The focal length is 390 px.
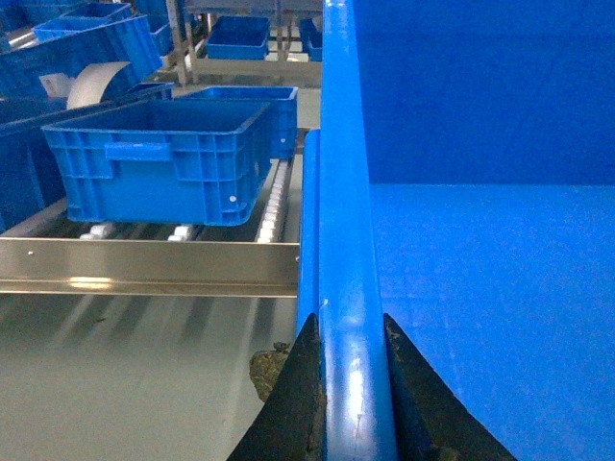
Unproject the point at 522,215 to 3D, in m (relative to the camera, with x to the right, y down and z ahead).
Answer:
(0.166, -0.019, 0.314)

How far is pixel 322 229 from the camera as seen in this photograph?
109 millimetres

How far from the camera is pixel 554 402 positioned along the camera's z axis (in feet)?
0.74

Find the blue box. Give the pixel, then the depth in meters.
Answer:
[158,163], 0.635 meters

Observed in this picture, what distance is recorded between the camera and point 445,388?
7.3cm

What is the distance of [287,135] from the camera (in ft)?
3.54

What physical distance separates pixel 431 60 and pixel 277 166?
91.9 cm

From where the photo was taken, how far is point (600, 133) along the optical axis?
11.04 inches

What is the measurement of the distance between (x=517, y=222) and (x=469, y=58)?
0.14m

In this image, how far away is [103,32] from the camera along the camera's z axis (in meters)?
1.03

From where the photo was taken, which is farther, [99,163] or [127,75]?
[127,75]

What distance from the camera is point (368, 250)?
10.5 cm

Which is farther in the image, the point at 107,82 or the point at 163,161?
the point at 107,82

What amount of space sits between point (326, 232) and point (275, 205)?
2.365ft

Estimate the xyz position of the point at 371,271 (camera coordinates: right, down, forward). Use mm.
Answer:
(14, 8, 101)

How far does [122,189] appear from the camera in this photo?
0.66m

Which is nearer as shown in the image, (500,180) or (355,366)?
(355,366)

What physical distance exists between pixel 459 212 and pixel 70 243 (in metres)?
0.57
